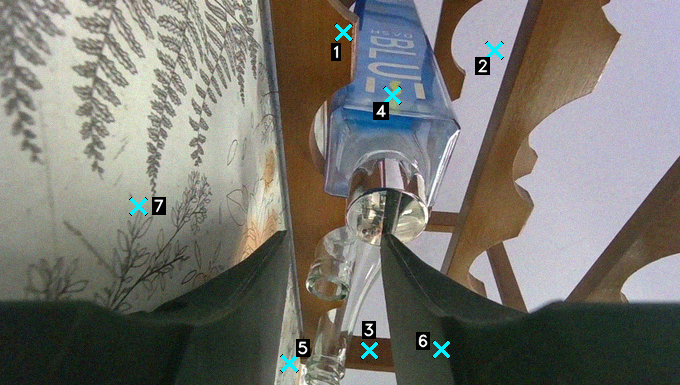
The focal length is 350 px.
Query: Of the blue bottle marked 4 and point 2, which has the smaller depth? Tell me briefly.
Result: The blue bottle marked 4, I think.
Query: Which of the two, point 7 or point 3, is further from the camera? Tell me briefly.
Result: point 3
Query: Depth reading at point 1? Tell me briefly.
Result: I'd estimate 14.7 centimeters.
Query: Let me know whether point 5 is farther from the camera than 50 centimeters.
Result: No
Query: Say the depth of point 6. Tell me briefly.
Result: Depth: 6.2 centimeters.
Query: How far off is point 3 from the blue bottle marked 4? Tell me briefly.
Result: Around 28.6 centimeters, point to point.
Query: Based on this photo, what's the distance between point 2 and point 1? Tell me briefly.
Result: The distance is about 51.2 centimeters.
